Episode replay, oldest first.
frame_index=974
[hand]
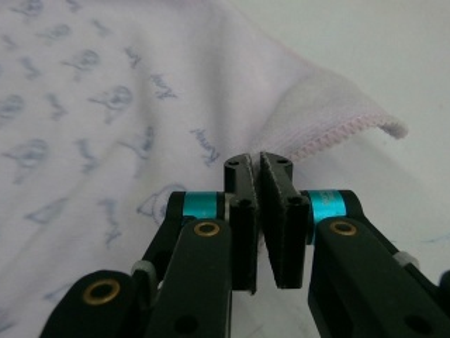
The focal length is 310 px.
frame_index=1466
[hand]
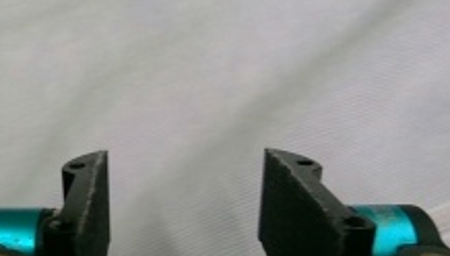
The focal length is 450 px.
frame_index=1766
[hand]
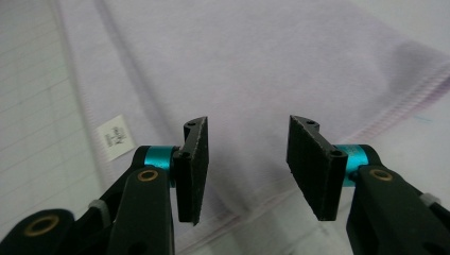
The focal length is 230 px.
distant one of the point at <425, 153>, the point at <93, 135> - the point at <93, 135>
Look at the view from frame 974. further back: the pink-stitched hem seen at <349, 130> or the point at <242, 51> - the point at <242, 51>
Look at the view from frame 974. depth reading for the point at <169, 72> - 7.7 inches
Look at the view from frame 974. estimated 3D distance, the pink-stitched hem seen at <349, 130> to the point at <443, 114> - 2.7 inches
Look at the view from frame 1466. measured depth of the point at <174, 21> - 8.4 inches
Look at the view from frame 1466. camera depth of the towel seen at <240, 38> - 8.0 inches
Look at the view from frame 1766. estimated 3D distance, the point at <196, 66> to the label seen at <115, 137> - 3.1 inches
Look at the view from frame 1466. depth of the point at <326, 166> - 6.3 inches
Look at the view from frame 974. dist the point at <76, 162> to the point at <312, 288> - 5.8 inches
